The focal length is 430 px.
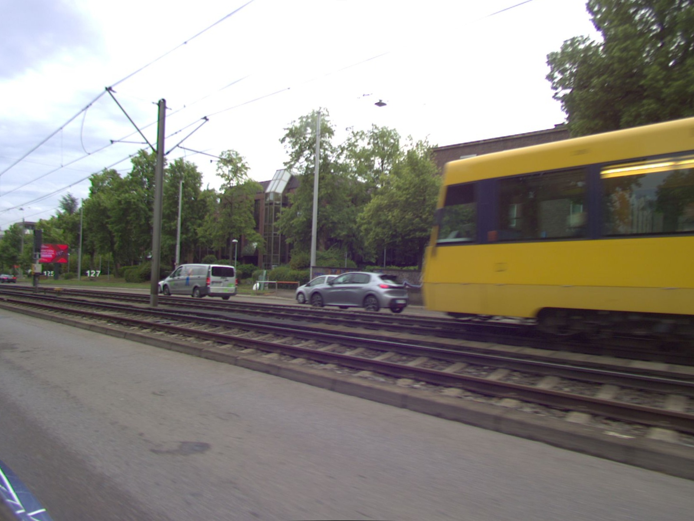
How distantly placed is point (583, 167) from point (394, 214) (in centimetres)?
1812

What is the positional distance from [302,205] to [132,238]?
91.0 ft

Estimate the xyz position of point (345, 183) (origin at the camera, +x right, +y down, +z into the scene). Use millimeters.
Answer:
(-186, -6606, 38491)

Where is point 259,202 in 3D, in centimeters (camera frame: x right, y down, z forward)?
(-1016, -656, 4980)

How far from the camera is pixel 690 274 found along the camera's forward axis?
610 centimetres

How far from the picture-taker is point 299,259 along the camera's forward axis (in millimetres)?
40413

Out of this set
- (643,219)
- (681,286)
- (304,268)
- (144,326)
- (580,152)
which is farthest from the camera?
(304,268)

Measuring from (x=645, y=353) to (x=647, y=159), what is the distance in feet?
9.52

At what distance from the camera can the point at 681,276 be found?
615cm

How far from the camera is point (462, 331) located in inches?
413

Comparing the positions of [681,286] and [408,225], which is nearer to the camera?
[681,286]

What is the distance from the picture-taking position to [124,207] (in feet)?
160

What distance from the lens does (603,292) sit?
676cm

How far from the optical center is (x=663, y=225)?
633 cm

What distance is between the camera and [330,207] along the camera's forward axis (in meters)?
36.1

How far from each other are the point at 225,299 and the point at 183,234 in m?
28.3

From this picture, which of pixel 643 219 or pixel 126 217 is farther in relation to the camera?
pixel 126 217

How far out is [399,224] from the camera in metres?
22.7

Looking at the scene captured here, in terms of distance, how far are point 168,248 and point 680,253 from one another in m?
45.9

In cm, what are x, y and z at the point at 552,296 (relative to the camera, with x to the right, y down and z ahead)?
(342, 58, 726)

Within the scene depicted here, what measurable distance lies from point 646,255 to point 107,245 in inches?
2410

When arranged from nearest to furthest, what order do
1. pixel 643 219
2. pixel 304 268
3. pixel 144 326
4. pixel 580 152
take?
1. pixel 643 219
2. pixel 580 152
3. pixel 144 326
4. pixel 304 268

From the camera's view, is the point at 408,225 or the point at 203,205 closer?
the point at 408,225
